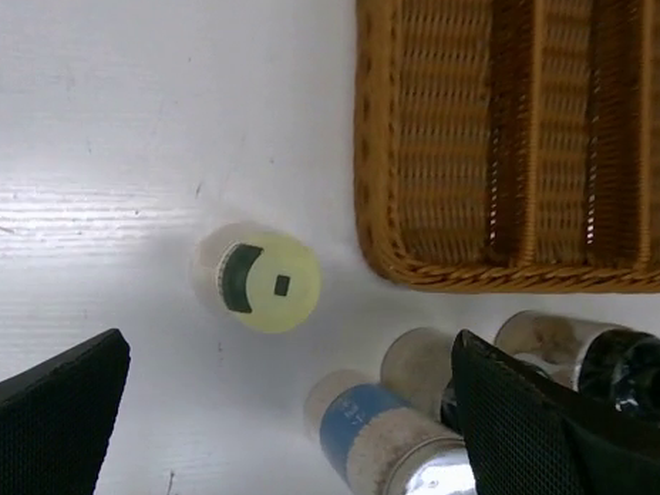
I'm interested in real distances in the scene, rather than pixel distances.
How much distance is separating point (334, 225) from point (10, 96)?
0.21 metres

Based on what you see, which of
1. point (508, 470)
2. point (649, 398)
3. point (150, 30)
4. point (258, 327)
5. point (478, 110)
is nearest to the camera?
point (508, 470)

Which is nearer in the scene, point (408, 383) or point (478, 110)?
point (408, 383)

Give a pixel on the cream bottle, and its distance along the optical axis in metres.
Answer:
(259, 279), 0.255 metres

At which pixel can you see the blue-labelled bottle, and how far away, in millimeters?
(401,461), 247 millimeters

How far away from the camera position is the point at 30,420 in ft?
0.31

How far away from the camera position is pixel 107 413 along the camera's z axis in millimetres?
129

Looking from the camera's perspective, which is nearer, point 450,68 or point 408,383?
point 408,383

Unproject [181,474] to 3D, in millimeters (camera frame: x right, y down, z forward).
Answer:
(-96, 146, 348)

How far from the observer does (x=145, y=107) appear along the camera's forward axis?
1.116ft

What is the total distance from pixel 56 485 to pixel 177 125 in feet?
0.90

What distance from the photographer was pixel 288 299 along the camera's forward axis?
0.851ft

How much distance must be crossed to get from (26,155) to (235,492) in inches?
9.73

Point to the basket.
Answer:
[549,100]

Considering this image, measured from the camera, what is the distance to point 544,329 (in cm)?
38.1

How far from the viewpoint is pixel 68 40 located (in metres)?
0.33

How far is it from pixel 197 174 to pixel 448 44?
0.637ft

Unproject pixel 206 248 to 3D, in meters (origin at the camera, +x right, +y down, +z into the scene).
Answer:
(-0.078, 0.001, 0.352)

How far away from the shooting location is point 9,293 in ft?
1.04

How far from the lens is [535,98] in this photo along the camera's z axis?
352mm
